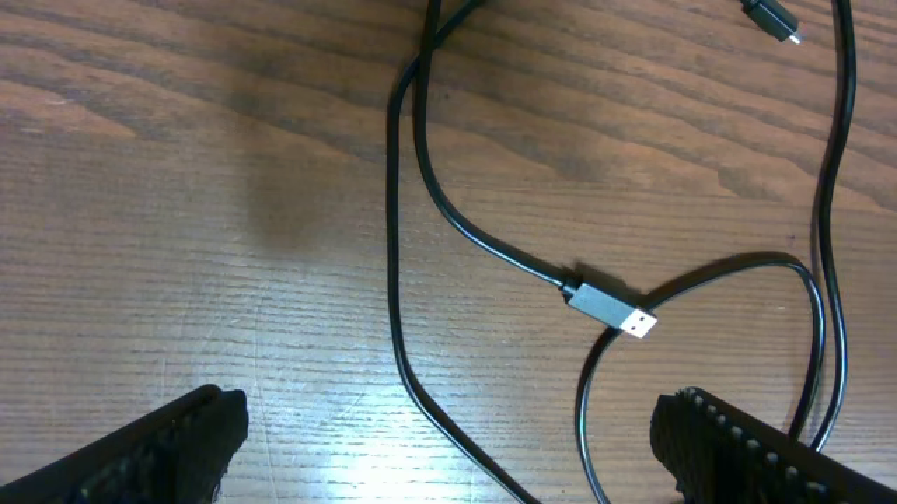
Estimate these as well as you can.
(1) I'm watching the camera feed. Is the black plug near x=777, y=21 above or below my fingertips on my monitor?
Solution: Above.
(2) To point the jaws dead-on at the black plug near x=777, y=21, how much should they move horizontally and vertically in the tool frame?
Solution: Right: 0.141 m, then up: 0.076 m.
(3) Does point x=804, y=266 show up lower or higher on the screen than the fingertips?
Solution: Higher.
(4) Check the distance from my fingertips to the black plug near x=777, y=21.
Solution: 0.219 m.
